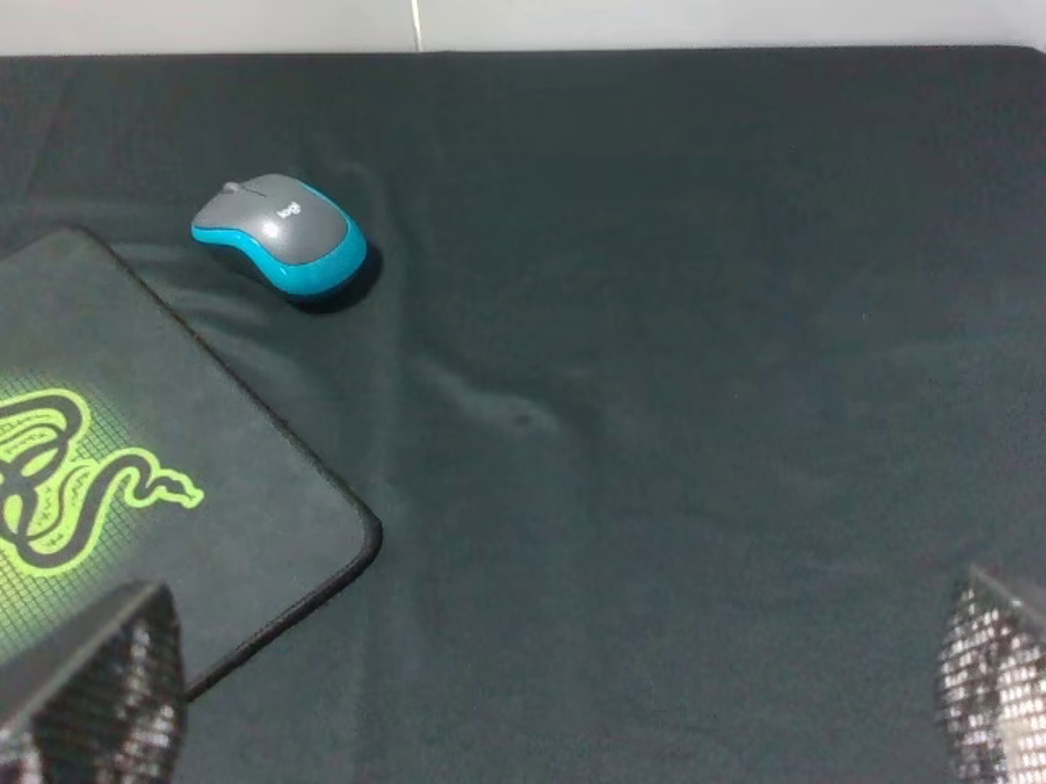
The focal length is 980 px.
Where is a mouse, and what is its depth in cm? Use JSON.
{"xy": [281, 237], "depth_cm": 46.3}
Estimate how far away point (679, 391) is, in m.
0.45
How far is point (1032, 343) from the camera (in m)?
0.46
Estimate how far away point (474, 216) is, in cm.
52.9
